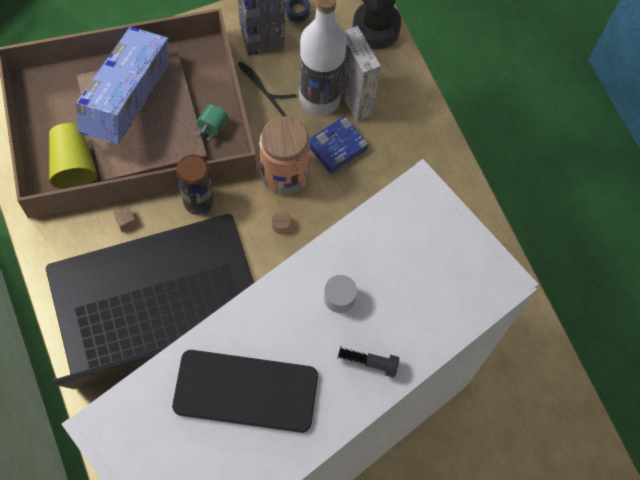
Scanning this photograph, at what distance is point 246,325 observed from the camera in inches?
45.62

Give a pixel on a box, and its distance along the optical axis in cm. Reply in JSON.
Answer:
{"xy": [122, 85], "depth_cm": 166.6}

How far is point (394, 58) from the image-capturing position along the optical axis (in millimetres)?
1864

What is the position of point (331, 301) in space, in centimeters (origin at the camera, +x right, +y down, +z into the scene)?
(1.3, 7.0, 114.3)

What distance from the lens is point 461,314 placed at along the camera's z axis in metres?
1.173

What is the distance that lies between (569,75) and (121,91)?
138.9 cm

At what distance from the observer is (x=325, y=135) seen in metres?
1.771

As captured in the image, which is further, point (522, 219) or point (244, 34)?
point (522, 219)

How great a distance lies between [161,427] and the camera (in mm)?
1112

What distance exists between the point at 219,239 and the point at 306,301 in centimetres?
56.0

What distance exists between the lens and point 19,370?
209.3cm

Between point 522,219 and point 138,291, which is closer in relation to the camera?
point 138,291

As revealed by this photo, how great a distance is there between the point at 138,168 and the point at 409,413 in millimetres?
688

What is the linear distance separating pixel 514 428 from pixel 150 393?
715 mm

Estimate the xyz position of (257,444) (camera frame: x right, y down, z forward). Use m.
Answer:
(-0.069, 0.226, 1.109)

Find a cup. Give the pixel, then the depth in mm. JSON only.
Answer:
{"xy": [69, 158], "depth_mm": 1677}

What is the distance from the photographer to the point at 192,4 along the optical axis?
266.4 centimetres

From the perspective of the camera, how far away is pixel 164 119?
5.819ft

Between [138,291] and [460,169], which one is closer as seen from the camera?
[138,291]
